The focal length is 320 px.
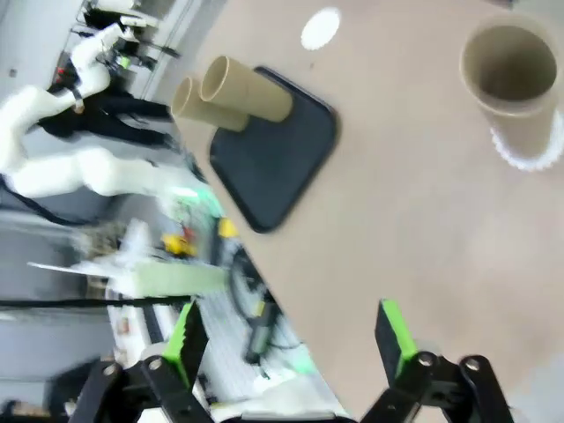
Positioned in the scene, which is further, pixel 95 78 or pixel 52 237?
pixel 52 237

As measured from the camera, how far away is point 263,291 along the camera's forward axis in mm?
756

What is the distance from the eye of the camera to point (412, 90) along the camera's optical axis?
404mm

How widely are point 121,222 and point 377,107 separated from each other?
4375mm

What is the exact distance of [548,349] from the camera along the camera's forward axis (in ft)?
0.81

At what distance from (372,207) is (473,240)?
150 mm

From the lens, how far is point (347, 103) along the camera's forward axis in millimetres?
487

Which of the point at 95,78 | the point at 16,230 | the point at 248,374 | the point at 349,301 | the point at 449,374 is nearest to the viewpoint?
the point at 449,374

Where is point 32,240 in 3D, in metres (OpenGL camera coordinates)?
(-2.906, -0.229, -2.833)

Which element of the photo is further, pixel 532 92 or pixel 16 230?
pixel 16 230

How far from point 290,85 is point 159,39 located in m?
3.88

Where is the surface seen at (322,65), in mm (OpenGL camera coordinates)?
(67, 282, -535)

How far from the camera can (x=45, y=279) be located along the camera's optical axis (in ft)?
8.80

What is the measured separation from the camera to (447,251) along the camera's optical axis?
35.3 centimetres

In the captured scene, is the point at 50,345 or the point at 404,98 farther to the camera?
the point at 50,345

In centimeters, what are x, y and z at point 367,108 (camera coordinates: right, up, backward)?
(12.3, 17.0, -45.8)

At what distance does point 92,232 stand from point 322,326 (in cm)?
340.5

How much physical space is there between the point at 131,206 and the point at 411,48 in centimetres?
403.9

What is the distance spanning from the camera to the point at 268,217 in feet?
1.90

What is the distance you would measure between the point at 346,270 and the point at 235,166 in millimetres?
349

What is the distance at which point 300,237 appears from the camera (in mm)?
524

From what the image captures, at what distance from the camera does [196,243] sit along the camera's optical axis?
1.05m

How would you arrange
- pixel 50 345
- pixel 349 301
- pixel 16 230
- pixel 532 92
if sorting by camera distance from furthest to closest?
pixel 16 230 → pixel 50 345 → pixel 349 301 → pixel 532 92
